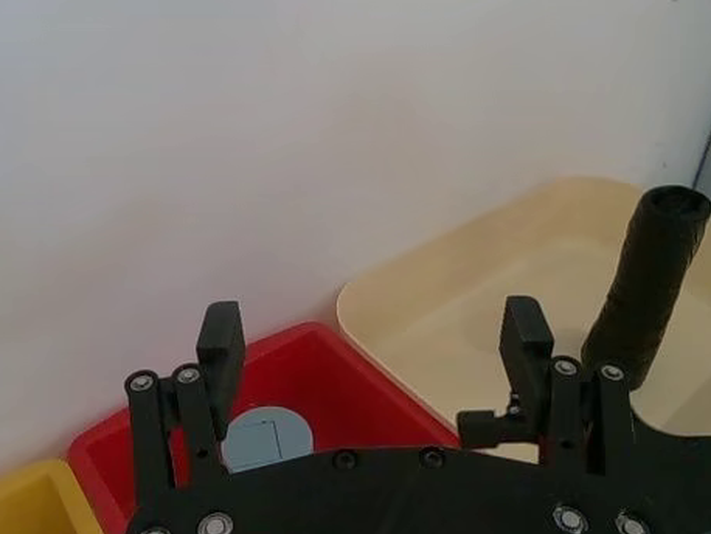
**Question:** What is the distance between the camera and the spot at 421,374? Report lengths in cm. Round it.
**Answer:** Close to 49 cm.

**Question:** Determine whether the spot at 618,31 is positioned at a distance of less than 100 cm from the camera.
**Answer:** Yes

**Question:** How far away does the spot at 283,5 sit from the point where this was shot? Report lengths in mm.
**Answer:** Estimated at 332 mm.

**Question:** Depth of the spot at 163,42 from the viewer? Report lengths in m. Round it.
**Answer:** It's about 0.30 m away.

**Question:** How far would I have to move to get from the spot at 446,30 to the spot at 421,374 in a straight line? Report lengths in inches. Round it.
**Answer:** About 10 in apart.

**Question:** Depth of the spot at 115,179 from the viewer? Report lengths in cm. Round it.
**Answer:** That's 31 cm.

